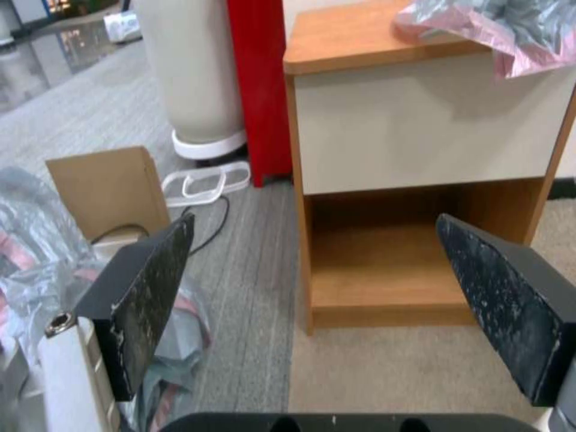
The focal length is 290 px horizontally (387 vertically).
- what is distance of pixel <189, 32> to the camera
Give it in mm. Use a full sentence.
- Measured from the camera, pixel <189, 32> is 920 millimetres away.
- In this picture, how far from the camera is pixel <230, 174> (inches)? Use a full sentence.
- Pixel <230, 174> sits 44.1 inches from the camera.
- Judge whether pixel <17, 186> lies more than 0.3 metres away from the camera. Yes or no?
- yes
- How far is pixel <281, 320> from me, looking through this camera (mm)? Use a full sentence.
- Along the camera's viewing axis, pixel <281, 320> is 674 millimetres out.
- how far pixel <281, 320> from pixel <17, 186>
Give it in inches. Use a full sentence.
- The distance separating pixel <281, 320> and pixel <17, 186> is roughly 26.4 inches.
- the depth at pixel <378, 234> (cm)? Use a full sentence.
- Looking through the camera, pixel <378, 234> is about 72.0 centimetres away.
